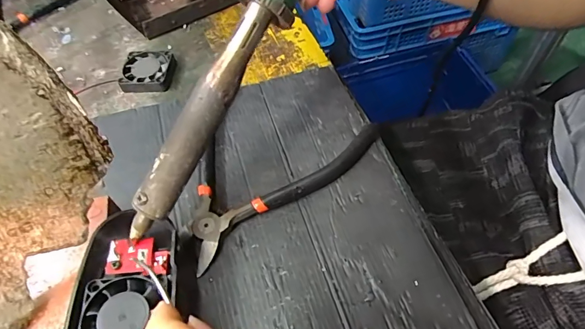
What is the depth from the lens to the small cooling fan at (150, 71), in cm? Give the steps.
Edges: (121, 71), (175, 71)
Physical span across the view ≈ 4.6 cm
Span in pixels = 175 − 121 = 54 px
Focal length ≈ 390 px
Depth = focal length × physical span / span in pixels = 390 × 4.6 / 54 = 33.2 cm
